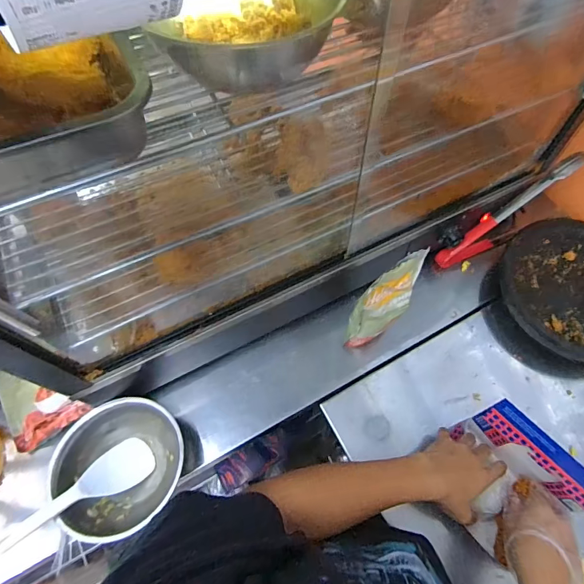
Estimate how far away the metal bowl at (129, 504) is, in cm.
57.0
